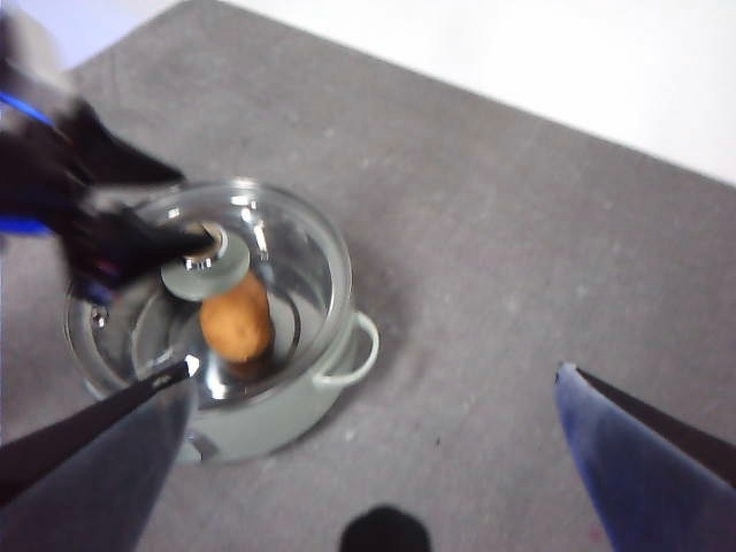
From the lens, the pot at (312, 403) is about 0.450 m away.
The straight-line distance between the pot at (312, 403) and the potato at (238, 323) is 0.098 m.
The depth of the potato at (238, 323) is 0.468 m.
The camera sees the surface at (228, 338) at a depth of 0.468 m.
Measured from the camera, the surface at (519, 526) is 0.471 m away.
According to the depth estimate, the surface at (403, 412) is 0.528 m from the camera.
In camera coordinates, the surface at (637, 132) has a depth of 0.735 m.
